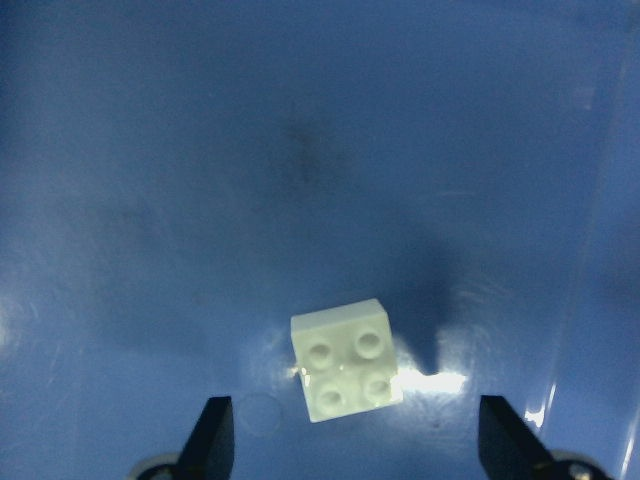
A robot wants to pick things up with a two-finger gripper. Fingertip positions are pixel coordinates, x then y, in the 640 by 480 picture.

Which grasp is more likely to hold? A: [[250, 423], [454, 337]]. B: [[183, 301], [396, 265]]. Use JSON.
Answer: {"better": "A", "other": "slips"}

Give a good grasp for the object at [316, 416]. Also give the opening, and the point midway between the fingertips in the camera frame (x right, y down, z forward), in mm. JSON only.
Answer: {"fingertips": [[269, 367], [417, 335]], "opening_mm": 56, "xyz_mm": [8, 41, 172]}

